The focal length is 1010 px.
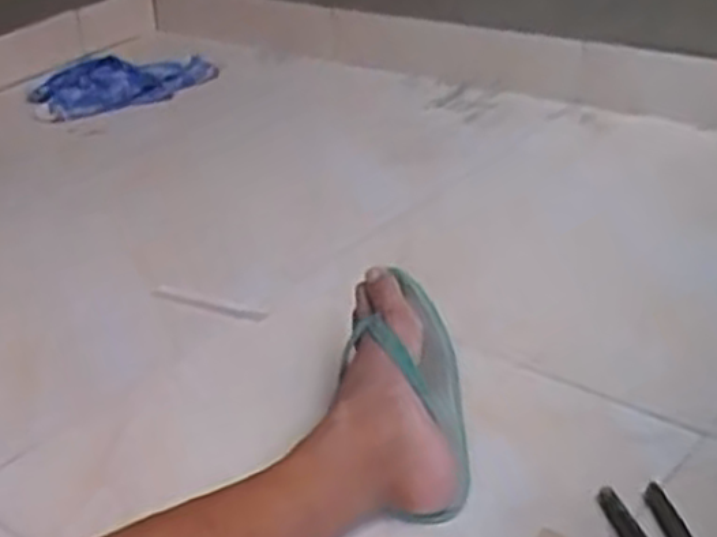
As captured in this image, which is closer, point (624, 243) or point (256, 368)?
point (256, 368)

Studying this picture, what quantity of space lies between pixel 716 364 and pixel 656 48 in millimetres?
703

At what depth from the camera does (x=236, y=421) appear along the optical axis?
1.008 meters

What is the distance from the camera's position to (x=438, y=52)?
5.978ft

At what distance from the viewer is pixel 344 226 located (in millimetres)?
1348

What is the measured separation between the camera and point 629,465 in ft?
3.040

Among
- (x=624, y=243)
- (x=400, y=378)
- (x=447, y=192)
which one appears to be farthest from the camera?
(x=447, y=192)

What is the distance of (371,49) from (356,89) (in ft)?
0.273

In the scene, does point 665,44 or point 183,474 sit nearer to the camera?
point 183,474

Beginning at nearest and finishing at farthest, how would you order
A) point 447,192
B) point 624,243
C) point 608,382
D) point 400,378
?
point 400,378
point 608,382
point 624,243
point 447,192

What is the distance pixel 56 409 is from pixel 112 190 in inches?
22.79

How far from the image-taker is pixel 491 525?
0.871 metres

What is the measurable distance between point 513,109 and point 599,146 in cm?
22.0

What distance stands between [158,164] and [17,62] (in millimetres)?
575

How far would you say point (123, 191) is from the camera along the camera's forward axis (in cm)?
153.5

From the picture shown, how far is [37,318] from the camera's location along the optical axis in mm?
1206

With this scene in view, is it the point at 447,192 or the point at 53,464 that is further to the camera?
the point at 447,192

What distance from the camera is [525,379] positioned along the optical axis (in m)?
1.045

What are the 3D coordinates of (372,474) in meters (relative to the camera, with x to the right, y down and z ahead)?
(0.011, 0.171, 0.833)

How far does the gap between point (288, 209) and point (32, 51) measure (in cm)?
88.8

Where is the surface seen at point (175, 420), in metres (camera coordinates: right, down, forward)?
(-0.186, 0.154, 1.003)

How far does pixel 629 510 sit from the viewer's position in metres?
0.883

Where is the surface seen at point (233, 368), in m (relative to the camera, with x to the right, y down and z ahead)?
(-0.134, 0.107, 1.071)
